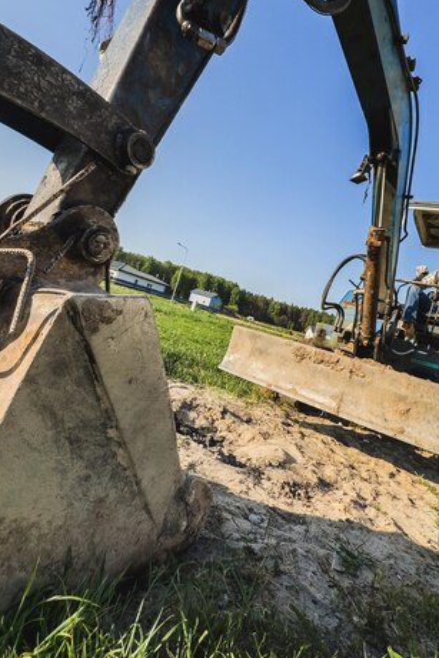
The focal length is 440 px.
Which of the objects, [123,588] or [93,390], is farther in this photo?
[123,588]

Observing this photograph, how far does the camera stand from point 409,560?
2436 millimetres

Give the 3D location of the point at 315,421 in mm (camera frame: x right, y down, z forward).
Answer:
(1113, 1065, 5307)

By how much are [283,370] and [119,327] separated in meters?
3.70

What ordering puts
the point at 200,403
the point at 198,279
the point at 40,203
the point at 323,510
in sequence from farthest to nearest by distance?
the point at 198,279, the point at 200,403, the point at 323,510, the point at 40,203

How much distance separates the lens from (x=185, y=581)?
1630 millimetres

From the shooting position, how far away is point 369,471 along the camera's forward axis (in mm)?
3882

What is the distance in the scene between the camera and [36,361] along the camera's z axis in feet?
3.47

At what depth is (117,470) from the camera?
133cm

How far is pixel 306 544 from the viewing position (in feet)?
7.30

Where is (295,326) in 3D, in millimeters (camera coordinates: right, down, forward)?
(9479, -547, 55644)

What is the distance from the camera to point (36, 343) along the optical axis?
107 cm

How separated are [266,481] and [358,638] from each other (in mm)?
1234

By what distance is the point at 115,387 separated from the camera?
1239mm

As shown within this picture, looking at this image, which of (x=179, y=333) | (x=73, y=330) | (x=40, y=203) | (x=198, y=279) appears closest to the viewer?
(x=73, y=330)

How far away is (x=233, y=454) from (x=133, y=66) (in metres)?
2.64

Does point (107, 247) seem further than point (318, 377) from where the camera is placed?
No

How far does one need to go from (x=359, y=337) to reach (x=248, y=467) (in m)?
2.19

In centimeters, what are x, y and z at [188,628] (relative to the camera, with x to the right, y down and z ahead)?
(-10, 88, 139)

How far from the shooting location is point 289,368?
4.70m

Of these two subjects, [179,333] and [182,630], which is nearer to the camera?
[182,630]

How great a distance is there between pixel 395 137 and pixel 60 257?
4.02m

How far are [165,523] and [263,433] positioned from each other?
8.07ft
